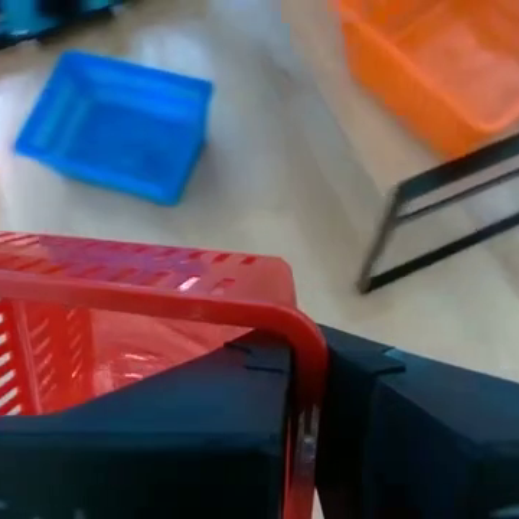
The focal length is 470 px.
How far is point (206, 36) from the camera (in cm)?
52.2
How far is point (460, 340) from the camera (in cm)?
37.5
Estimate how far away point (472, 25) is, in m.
0.303
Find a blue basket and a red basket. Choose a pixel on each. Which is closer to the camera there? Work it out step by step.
Blue basket: at (117, 123), depth: about 48.0 cm
Red basket: at (5, 323), depth: about 15.8 cm
Compare the depths: 15.8 < 48.0
Closer: red basket
